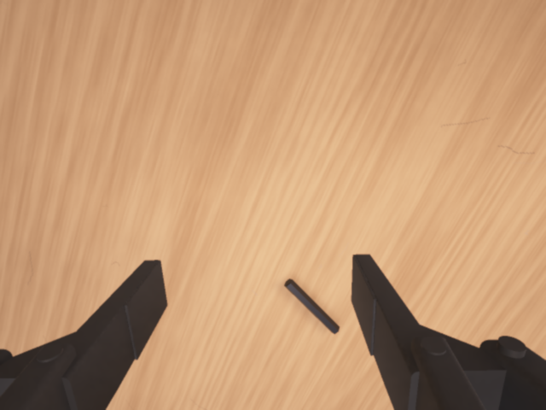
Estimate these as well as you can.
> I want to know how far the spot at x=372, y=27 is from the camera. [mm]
157
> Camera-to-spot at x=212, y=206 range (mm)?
181
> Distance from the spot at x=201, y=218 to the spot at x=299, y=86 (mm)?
86
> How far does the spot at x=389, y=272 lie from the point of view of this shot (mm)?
197
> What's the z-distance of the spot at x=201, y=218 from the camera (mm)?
183
